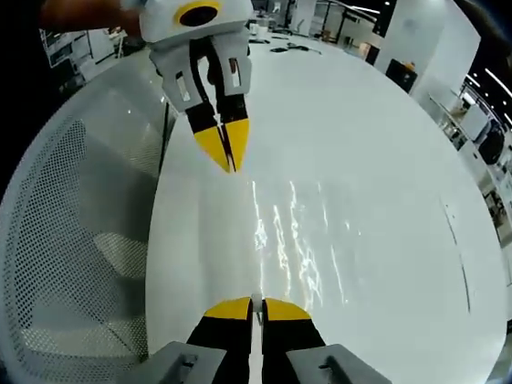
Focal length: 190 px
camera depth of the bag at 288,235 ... 22 cm
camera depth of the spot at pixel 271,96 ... 40 cm
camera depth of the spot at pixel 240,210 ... 23 cm
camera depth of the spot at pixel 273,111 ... 36 cm
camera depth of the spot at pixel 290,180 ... 26 cm
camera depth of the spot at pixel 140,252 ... 19 cm
